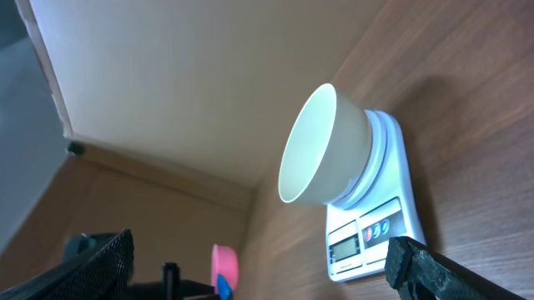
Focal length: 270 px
The pink scoop at x=225, y=266 is the target. Which way does the white scale at x=371, y=216 have to move in the image to reach it, right or left?
[A] right [B] left
B
To reach the white bowl at x=327, y=150, which way would the pink scoop at x=225, y=266 need to slide across the image, right or left?
[A] left [B] right
B
The pink scoop at x=225, y=266 stays where it is. Does the white scale at x=371, y=216 need to move up or down in the image to get there?
[A] up [B] down
B
